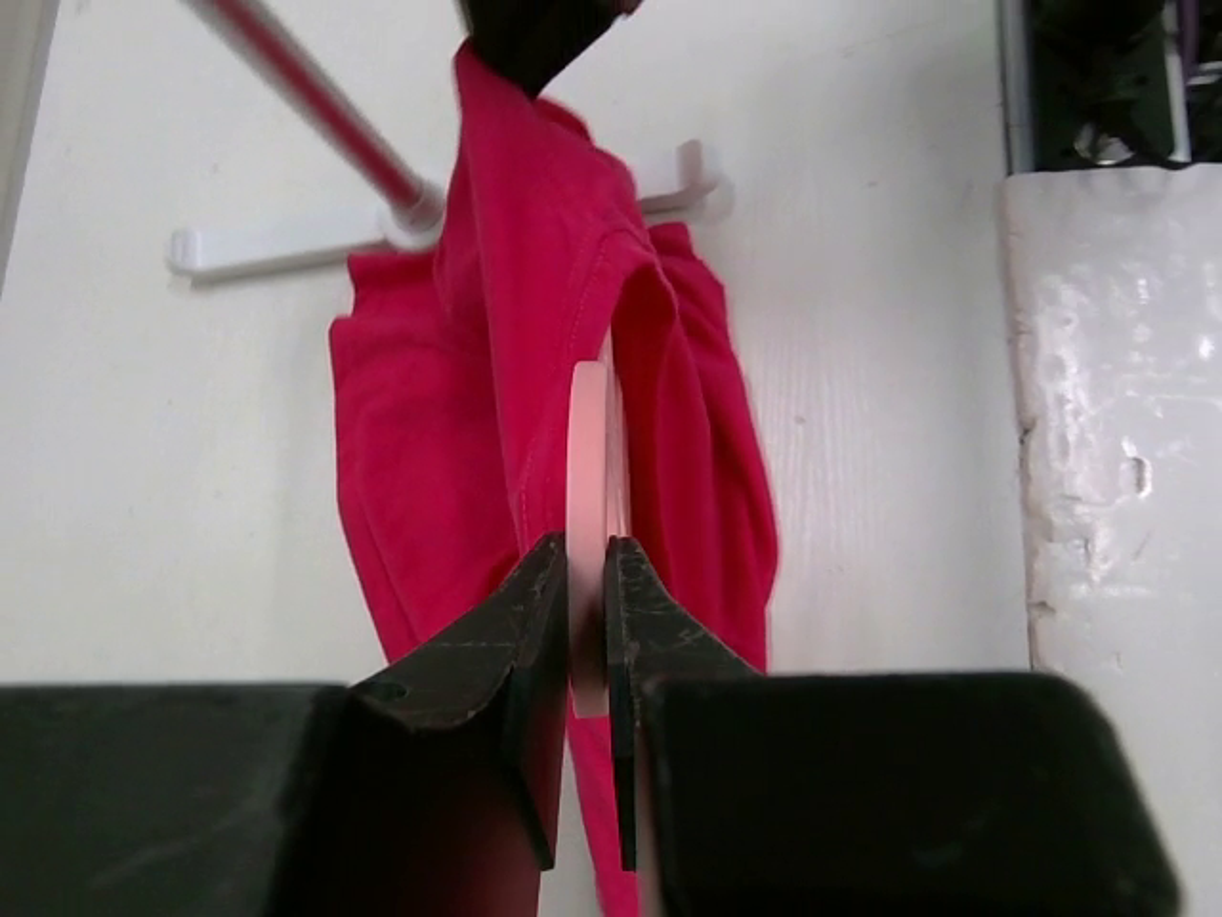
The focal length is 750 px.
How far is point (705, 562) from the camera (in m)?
0.374
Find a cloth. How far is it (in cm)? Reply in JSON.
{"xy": [464, 335], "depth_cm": 44.9}
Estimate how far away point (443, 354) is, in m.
0.457
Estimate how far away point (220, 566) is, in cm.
47.6
